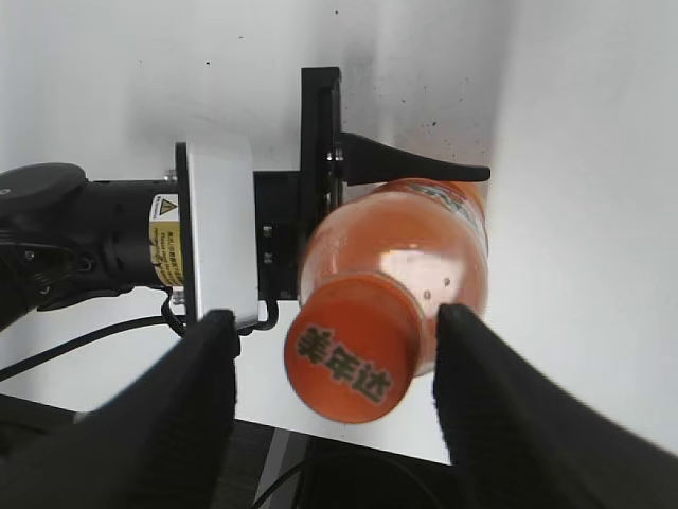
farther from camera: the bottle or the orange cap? bottle
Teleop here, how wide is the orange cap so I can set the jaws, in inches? 1.0
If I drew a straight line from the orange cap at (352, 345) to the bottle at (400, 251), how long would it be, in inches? 1.3
